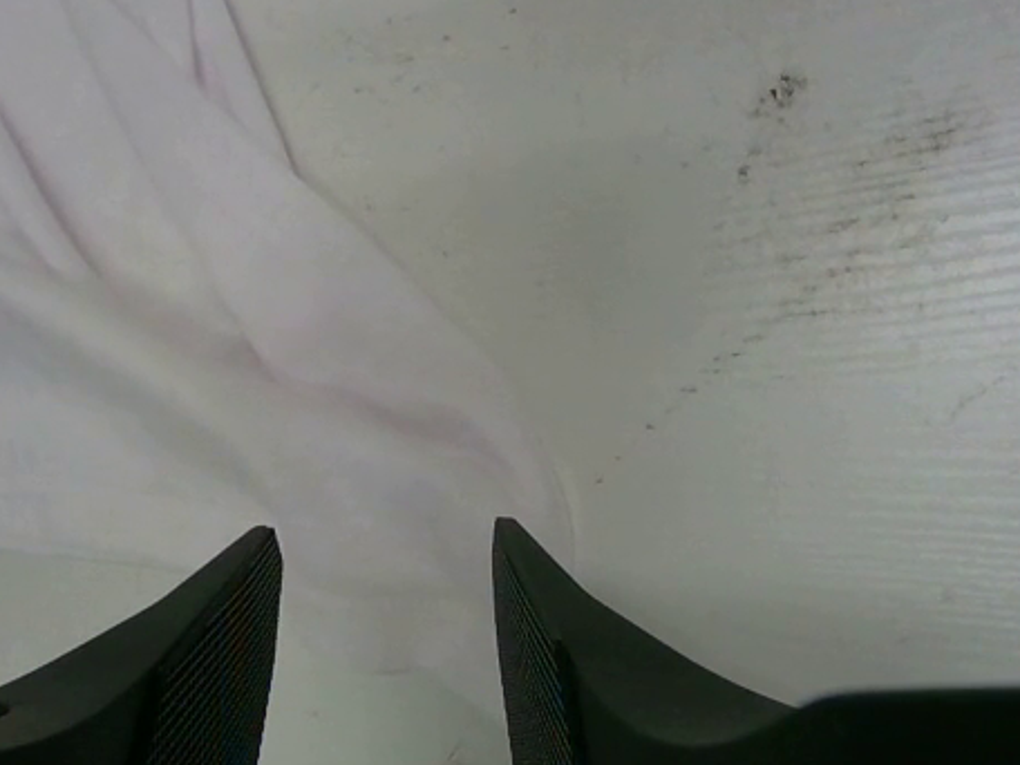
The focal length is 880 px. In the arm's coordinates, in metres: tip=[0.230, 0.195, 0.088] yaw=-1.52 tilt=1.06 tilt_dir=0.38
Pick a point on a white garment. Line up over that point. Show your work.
White garment: at (119, 343)
Spot straight below the gripper: (543, 534)
Error right in the picture ≈ -0.139 m
Error up in the picture ≈ 0.061 m
Picture right, in the arm's axes = (cos(yaw), sin(yaw)) = (cos(-1.52), sin(-1.52)) = (0.051, -0.999)
Picture up, in the arm's axes = (-sin(yaw), cos(yaw)) = (0.999, 0.051)
Move = error right * picture right + error up * picture up = -0.139 * (0.051, -0.999) + 0.061 * (0.999, 0.051) = (0.054, 0.142) m
Target = tip + move = (0.230, 0.195) + (0.054, 0.142) = (0.284, 0.337) m
Length of the move = sqrt(0.054^2 + 0.142^2) = 0.152 m
Lined up to begin with (within 0.02 m)? 0.152 >= 0.02, so no
